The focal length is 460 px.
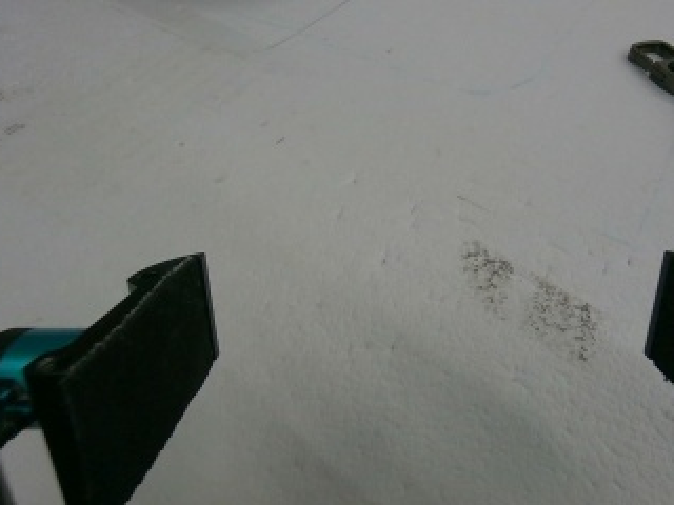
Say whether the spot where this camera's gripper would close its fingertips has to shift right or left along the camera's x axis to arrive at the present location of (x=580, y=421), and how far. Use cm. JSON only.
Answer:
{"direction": "right", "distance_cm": 5.0}

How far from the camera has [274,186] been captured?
7.50 inches

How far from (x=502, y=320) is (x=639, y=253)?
0.196ft

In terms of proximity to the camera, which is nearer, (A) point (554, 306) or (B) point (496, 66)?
(A) point (554, 306)

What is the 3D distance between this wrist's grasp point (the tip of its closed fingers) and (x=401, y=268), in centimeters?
5.0

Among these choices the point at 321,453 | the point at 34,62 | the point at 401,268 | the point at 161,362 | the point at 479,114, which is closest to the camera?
the point at 161,362

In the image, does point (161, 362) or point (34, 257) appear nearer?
point (161, 362)

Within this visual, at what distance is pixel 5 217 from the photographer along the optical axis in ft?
0.63

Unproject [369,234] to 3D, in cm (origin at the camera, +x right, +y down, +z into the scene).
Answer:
(1.3, -0.7, 17.1)

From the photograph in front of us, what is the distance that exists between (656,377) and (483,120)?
127 mm

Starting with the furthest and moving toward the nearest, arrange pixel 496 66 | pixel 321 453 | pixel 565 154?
pixel 496 66 > pixel 565 154 > pixel 321 453

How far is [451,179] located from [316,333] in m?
0.09

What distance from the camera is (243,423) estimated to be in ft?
0.44

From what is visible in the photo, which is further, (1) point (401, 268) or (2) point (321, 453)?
(1) point (401, 268)

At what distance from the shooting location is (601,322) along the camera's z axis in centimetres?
14.1

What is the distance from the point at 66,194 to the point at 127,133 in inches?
1.60

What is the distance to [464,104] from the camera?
0.699 feet

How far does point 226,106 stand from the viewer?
226mm

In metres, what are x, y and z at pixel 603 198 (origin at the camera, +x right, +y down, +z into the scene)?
(0.105, -0.021, 0.171)

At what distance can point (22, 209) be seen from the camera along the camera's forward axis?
19.5 centimetres

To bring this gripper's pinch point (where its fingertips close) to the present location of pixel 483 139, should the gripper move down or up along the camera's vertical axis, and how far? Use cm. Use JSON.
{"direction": "up", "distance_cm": 5.6}

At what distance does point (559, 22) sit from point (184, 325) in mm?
271

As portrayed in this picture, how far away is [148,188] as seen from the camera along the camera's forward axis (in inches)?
7.72

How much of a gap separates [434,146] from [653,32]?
0.16 meters

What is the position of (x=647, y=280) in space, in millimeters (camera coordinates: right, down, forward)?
(107, 10, 148)

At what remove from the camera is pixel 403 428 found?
0.422ft

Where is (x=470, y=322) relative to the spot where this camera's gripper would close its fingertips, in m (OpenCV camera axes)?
(0.024, 0.017, 0.035)
